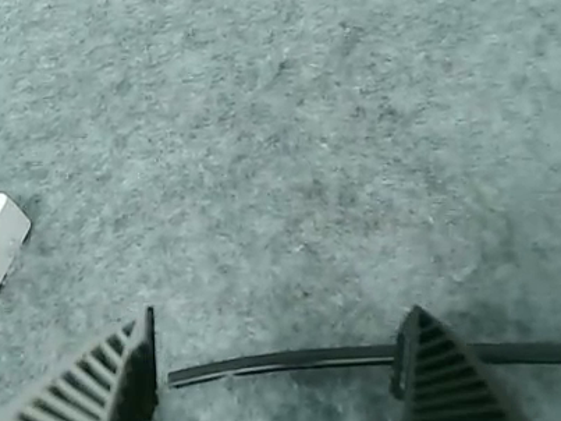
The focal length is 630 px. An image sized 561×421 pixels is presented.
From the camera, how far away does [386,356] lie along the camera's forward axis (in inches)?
7.01

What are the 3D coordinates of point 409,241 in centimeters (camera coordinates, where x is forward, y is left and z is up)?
(19.7, -3.9, -1.0)

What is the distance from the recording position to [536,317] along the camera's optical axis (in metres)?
0.178

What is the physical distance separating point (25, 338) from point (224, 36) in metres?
0.143

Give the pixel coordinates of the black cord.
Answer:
(334,361)

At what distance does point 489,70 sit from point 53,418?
7.44 inches

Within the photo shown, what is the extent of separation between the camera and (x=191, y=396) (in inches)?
7.24

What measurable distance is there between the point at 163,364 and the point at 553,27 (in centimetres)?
17.5

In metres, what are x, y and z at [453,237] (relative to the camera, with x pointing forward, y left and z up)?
(0.195, -0.052, -0.008)

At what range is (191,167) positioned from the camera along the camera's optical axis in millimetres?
229

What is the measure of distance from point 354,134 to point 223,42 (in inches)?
2.99

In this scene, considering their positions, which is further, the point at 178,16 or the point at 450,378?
the point at 178,16

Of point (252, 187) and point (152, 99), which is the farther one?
point (152, 99)

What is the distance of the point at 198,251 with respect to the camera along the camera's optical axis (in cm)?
21.0

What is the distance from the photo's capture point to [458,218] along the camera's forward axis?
19.8 centimetres

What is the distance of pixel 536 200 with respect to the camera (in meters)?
0.197

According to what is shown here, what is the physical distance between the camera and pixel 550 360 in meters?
0.170

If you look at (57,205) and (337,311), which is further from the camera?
(57,205)
